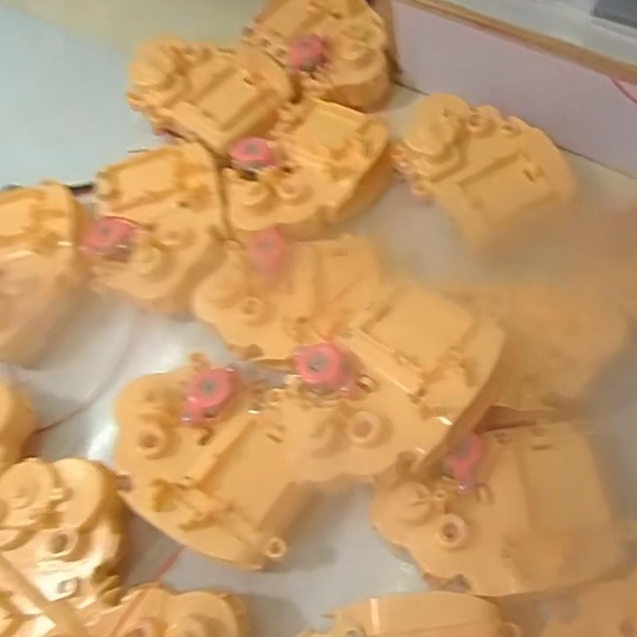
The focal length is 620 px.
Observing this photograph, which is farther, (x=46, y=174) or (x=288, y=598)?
(x=46, y=174)

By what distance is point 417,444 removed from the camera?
23.6cm

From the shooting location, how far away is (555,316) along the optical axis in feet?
0.910

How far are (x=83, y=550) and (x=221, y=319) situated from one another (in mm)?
117

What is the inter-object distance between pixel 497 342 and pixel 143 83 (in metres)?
0.271

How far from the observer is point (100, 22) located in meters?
0.512

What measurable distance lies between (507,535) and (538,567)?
0.017 m

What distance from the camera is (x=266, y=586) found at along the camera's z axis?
0.898 feet

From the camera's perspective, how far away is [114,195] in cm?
36.7

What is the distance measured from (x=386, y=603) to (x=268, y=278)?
164 mm

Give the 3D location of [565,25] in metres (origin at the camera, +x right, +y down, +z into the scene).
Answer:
(0.130, -0.149, 0.314)

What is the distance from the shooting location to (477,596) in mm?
227

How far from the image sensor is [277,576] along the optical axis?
0.275 m

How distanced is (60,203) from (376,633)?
0.912ft

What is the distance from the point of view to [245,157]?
1.154 feet

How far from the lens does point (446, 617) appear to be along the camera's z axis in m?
0.225

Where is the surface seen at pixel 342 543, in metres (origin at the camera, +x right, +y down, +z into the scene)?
(0.013, 0.103, 0.277)

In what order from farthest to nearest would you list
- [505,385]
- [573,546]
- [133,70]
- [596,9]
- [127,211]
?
[133,70] > [127,211] > [596,9] > [505,385] > [573,546]

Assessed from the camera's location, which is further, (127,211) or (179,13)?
(179,13)

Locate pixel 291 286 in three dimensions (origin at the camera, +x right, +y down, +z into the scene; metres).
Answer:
(-0.010, -0.014, 0.319)

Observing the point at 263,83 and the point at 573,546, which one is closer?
the point at 573,546

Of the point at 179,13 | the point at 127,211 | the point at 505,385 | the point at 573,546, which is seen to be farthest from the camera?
the point at 179,13

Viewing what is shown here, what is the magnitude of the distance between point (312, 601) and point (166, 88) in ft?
0.976
